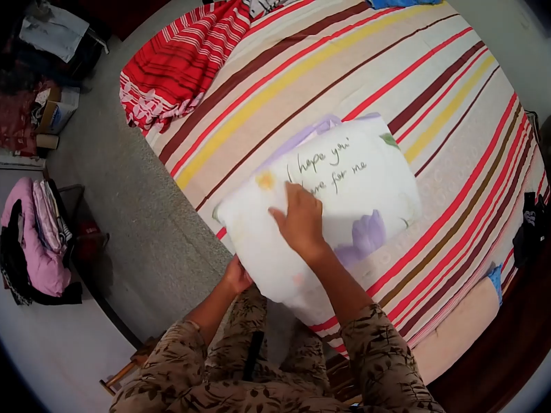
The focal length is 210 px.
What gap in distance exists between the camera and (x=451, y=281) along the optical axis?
1.985 feet

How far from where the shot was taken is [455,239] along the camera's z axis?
585mm

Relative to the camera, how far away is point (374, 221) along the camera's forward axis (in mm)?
468

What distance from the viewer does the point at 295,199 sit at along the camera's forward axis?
0.433 metres

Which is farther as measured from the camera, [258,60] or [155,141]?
[155,141]

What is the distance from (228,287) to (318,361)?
1.349 ft

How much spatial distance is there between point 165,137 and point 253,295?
65.6 centimetres

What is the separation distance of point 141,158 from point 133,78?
28.02 inches

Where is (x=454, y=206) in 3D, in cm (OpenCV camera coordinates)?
(65.8, 1.2, 57.6)

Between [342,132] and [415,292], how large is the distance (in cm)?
64.9

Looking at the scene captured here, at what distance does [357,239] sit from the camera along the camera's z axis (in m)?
0.478

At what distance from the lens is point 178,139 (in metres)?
0.624

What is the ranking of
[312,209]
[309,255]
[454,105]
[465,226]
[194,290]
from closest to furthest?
[309,255], [312,209], [454,105], [465,226], [194,290]

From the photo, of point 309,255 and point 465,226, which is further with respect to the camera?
point 465,226

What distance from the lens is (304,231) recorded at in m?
0.398

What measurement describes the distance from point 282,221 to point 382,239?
27.6 cm

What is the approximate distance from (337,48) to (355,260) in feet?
2.196

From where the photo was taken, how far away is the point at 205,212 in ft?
2.170

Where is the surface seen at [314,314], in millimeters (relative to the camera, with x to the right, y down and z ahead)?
(131, 383, 668)

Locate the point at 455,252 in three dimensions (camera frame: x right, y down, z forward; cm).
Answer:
(68.9, 19.3, 58.8)

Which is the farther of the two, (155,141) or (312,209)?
(155,141)

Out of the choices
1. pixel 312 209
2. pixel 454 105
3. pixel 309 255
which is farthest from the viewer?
pixel 454 105

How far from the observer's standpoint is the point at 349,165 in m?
0.455
